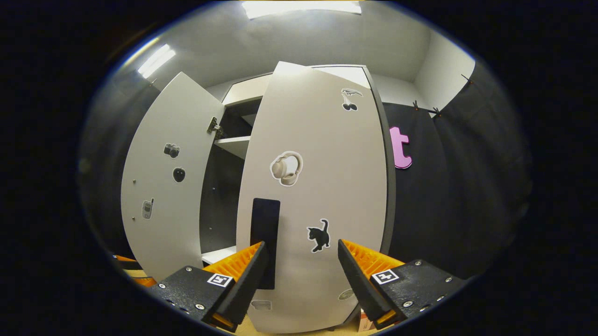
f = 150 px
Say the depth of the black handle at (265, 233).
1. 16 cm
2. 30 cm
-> 1. 16 cm
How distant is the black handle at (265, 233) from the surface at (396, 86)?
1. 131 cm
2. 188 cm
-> 2. 188 cm
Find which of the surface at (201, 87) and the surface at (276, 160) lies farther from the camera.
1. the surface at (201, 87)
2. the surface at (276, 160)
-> 1. the surface at (201, 87)
